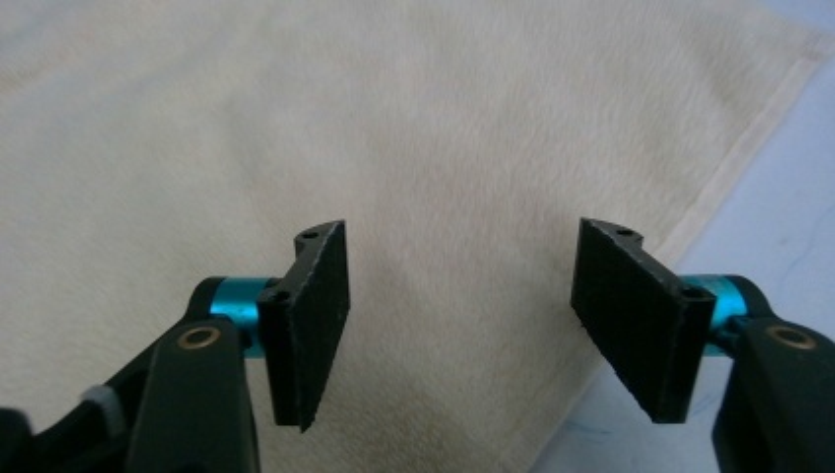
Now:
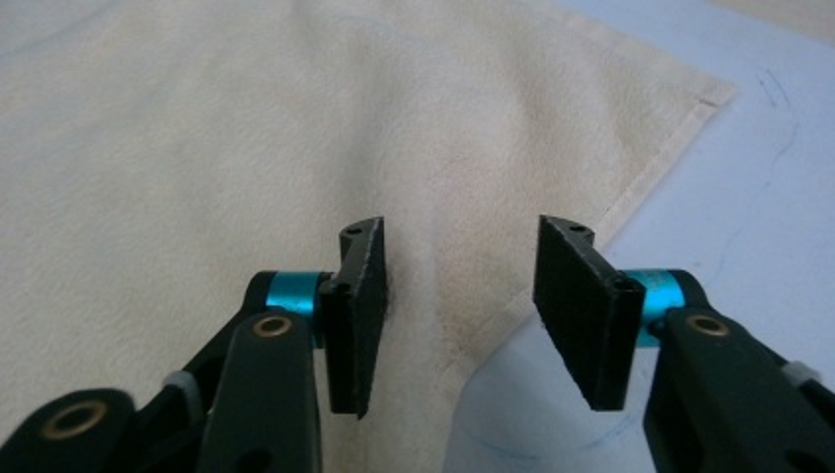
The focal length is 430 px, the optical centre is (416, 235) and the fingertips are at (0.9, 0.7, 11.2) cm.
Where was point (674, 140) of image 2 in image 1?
[776, 95]
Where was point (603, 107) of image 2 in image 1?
[694, 63]
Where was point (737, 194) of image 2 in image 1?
out of view
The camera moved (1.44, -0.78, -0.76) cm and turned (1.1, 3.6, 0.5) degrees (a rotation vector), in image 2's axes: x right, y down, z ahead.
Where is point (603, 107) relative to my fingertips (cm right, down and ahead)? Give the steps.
Same point in image 1: (694, 63)
Lens distortion: small
Corrected for the turn = (694, 63) rotated by (-1.1, -3.6, -0.5) degrees = (654, 76)
Parallax in x = 654 − 603 = 51 px
Pixels from centre = 654 − 416 = 238 px
Depth = (focal length × move right − pixels from centre × move ahead) ÷ parallax = (430 × 1.44 − 238 × (-0.76)) ÷ 51 = (619.2 − (-180.88)) ÷ 51 = 800.08 ÷ 51 = 15.7 cm
Right of the camera = (x − centre x) × depth ÷ focal length = (603 − 416) × 15.7 ÷ 430 = 6.8 cm
Down from the camera = (y − centre y) × depth ÷ focal length = (107 − 235) × 15.7 ÷ 430 = -4.7 cm
Offset = (right, down, depth) − fingertips = (6.8, -4.7, 15.7) − (0.9, 0.7, 11.2) = (5.9, -5.4, 4.5) cm
Is that point where the fingertips would close? no
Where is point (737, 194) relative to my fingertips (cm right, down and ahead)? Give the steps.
Same point in image 1: out of view, so can't triangulate
Depth by eye ≈ 13.2 cm
Right of the camera ≈ 10.0 cm
Down from the camera ≈ -1.3 cm
Offset = (right, down, depth) − fingertips = (10.0, -1.3, 13.2) − (0.9, 0.7, 11.2) = (9.1, -2.0, 2.0) cm
Is that point where the fingertips would close? no
